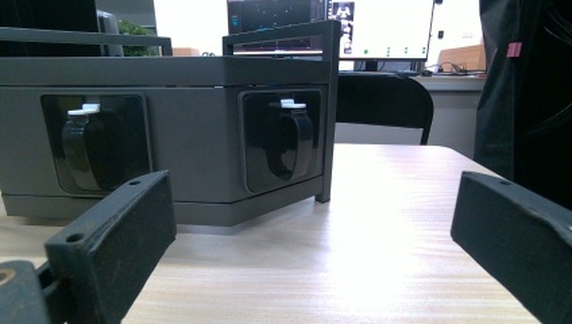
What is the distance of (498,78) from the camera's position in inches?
46.60

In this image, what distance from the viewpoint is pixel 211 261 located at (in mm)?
178

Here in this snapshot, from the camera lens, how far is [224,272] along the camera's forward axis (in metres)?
0.17

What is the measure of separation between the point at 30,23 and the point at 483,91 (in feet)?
6.46

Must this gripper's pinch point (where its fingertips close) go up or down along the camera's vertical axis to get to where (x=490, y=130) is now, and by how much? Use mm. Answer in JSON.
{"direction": "up", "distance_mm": 147}

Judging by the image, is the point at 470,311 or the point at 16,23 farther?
the point at 16,23

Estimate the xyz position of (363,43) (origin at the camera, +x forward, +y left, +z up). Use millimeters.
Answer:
(1725, -467, 703)

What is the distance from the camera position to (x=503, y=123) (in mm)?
1203

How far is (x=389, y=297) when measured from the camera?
15.2 cm

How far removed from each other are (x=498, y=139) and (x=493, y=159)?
9.0 centimetres

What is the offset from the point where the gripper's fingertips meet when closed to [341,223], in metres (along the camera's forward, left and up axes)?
(0.119, -0.036, -0.039)

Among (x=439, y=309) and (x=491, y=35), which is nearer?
(x=439, y=309)

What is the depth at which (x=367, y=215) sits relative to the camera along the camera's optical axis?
24.9 cm

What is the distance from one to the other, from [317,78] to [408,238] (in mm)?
132

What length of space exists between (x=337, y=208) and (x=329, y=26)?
14.7 centimetres

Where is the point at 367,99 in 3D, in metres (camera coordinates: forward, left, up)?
(0.958, -0.272, 0.209)

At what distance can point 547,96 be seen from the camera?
112.7 cm

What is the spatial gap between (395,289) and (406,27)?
1.83 meters

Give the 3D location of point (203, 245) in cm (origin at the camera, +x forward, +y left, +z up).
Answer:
(19.6, 5.4, -5.5)

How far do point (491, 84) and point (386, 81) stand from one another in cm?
64.0

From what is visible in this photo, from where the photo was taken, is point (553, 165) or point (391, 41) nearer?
point (553, 165)

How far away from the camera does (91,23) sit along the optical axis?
1.29 m

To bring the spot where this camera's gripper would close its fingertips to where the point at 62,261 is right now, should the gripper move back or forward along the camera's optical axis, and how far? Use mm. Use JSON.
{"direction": "back", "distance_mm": 56}

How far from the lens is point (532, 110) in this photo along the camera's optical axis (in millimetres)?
1163

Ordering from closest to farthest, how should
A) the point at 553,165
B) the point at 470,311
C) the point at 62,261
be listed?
the point at 62,261
the point at 470,311
the point at 553,165

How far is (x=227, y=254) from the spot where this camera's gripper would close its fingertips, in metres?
0.10

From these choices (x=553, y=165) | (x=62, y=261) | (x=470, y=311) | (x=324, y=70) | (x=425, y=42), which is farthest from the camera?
(x=425, y=42)
